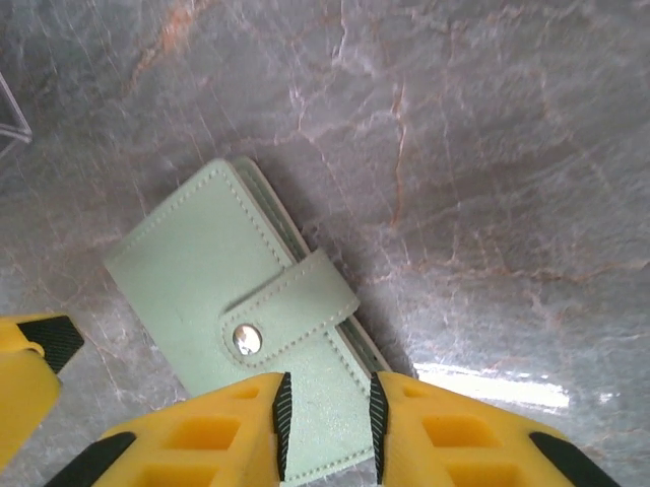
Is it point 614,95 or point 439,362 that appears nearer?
point 614,95

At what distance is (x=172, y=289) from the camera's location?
13.8 cm

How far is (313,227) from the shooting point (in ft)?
0.443

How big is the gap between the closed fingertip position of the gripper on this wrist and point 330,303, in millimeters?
31

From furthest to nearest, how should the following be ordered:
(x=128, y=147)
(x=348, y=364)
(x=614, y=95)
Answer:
(x=128, y=147) → (x=348, y=364) → (x=614, y=95)

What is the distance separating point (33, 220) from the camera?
0.186m

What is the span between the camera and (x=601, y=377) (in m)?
0.113

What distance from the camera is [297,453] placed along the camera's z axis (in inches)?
5.26

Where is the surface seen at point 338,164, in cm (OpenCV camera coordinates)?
(0.3, -2.4, 12.7)

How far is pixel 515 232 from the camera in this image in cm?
11.3

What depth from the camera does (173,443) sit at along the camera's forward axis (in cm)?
6.3

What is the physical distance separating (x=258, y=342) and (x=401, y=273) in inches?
1.98

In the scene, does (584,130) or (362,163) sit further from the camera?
(362,163)

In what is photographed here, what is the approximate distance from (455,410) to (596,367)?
6.9 cm

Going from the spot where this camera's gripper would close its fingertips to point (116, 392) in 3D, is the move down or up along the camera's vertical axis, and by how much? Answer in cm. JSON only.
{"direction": "down", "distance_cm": 3.9}

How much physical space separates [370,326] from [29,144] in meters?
0.169

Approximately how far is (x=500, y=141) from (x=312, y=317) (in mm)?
73

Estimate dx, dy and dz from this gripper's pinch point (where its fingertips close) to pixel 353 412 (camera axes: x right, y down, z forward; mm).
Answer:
(7, 19, 31)

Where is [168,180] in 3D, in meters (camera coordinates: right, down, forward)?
(-0.062, -0.023, 0.153)

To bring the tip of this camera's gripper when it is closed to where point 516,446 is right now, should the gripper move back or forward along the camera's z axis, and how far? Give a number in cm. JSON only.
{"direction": "back", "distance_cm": 3.4}

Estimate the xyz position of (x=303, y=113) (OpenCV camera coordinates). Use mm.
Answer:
(-8, -41, 128)

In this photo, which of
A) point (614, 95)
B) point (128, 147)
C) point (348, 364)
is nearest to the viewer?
point (614, 95)

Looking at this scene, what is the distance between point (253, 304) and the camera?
0.122m

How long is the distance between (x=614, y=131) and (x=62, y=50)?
0.195 metres

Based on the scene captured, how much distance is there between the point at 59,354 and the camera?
14.9cm

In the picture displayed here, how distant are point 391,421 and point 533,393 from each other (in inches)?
2.96

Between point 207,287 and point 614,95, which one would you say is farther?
point 207,287
